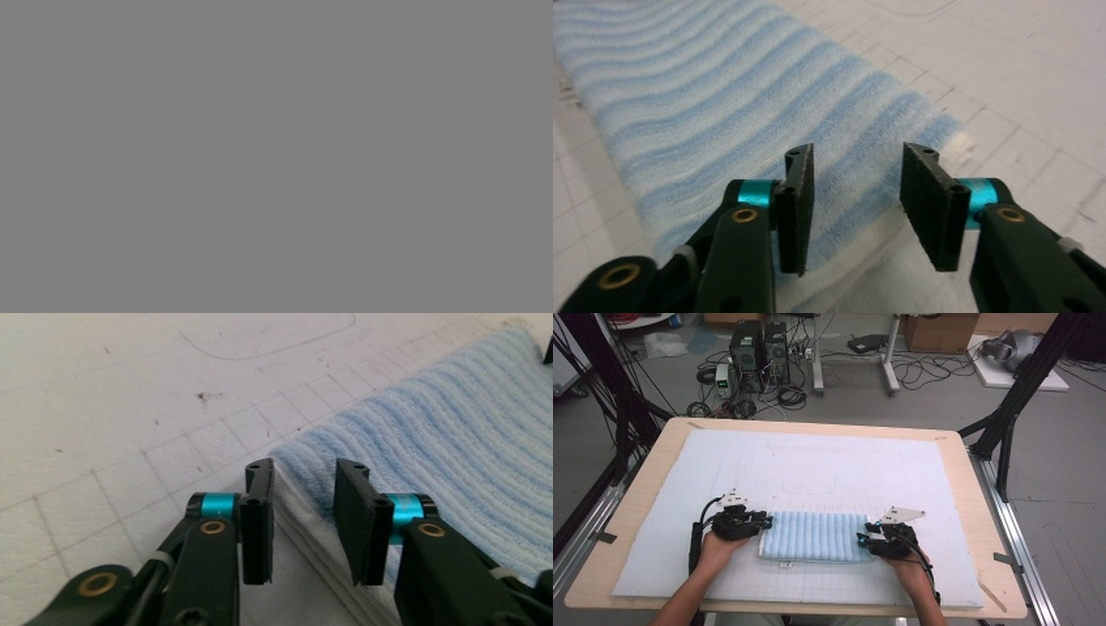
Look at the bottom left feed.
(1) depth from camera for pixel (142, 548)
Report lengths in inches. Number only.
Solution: 3.9
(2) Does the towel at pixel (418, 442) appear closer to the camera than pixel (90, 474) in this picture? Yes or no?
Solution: no
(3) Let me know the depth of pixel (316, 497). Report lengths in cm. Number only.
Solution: 10.1
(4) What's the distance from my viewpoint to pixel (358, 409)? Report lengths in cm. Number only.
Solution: 13.9
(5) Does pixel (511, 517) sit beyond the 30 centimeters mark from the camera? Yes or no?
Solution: no
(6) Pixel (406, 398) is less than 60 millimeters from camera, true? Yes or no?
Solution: no
